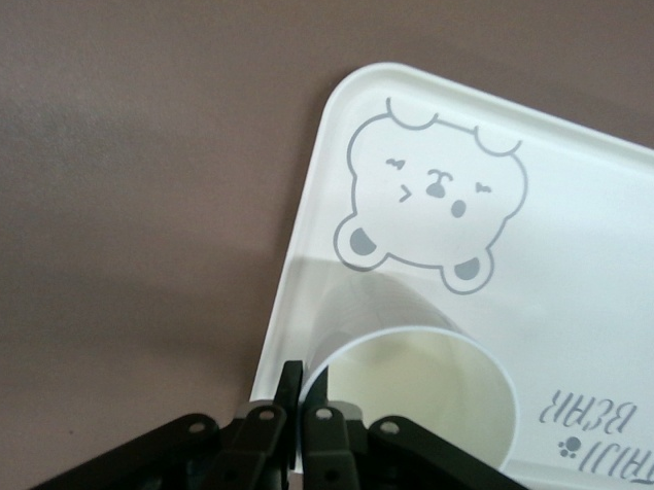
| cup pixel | (428,397) |
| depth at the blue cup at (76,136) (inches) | No blue cup in view |
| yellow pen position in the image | Not in frame |
